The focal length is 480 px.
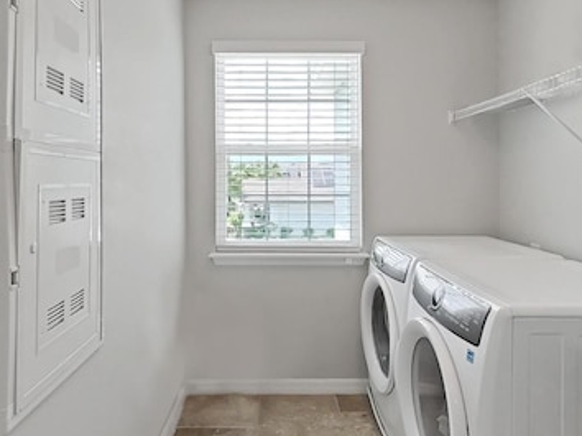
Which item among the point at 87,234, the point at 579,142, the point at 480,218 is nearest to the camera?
the point at 87,234

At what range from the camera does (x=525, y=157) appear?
258 centimetres

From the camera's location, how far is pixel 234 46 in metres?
2.75

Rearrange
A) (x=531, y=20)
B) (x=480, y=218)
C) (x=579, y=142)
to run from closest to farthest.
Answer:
(x=579, y=142) < (x=531, y=20) < (x=480, y=218)

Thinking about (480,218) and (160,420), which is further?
(480,218)

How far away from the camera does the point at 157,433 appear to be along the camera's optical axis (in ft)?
7.18

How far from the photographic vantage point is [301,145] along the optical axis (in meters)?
2.90

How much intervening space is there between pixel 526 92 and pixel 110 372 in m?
1.96

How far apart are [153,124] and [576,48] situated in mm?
1893

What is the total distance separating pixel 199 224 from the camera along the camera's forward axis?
287 centimetres

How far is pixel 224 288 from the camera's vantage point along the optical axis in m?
2.91

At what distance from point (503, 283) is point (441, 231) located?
137cm

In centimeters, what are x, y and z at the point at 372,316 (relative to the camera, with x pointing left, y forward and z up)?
(-43, 266, -52)

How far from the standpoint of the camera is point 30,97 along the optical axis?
980 millimetres

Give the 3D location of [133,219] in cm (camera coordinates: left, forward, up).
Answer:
(59, 178, 0)

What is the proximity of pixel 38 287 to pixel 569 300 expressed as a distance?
1348mm

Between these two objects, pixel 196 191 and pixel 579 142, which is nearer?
pixel 579 142

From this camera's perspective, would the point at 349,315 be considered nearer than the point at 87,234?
No

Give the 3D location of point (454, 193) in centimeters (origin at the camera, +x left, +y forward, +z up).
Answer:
(-97, 289, 16)

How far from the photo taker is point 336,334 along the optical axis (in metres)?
2.94

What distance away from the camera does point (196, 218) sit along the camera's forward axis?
2.86m

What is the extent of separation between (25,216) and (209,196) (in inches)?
75.1

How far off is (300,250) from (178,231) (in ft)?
2.41
